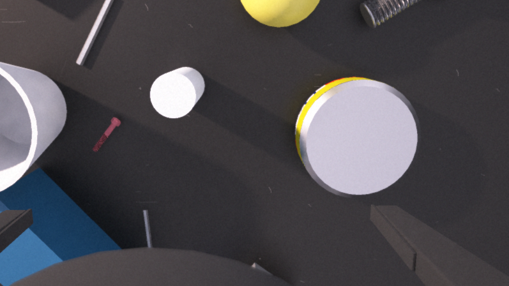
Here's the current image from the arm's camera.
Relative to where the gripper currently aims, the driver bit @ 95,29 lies 9 cm to the left and 6 cm up.
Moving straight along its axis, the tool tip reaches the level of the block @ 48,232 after 15 cm.
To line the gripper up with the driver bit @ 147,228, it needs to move 6 cm to the left.
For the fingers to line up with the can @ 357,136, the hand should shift 10 cm to the right.
